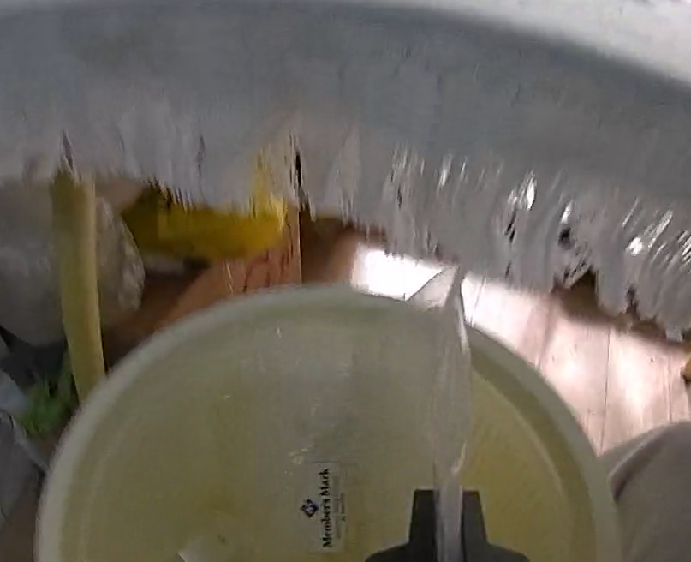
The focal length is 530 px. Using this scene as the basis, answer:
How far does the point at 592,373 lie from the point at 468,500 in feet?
3.22

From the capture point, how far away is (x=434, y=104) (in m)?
0.20

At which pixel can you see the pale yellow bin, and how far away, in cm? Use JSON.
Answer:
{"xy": [121, 469], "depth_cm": 21.2}

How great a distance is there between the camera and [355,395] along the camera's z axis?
0.24 metres

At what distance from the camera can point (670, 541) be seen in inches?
8.29

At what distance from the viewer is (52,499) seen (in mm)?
177

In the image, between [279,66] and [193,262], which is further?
[193,262]

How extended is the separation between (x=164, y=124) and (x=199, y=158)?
0.086 feet

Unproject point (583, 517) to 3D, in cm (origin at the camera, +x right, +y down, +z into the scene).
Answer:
(9.1, 9.1, 17.5)

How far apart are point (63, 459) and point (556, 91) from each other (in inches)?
9.62

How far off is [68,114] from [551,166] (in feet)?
0.83

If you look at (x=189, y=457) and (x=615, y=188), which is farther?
(x=189, y=457)

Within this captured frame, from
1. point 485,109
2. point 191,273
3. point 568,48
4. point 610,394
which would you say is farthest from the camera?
point 610,394

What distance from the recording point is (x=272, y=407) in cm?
25.0

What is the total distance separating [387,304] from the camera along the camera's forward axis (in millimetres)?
249

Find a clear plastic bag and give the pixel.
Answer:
[360, 403]

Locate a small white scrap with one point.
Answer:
(201, 553)

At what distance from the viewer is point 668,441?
0.869 ft

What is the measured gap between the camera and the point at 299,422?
24.5 centimetres

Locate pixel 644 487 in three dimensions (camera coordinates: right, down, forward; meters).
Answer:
(0.172, 0.117, 0.252)
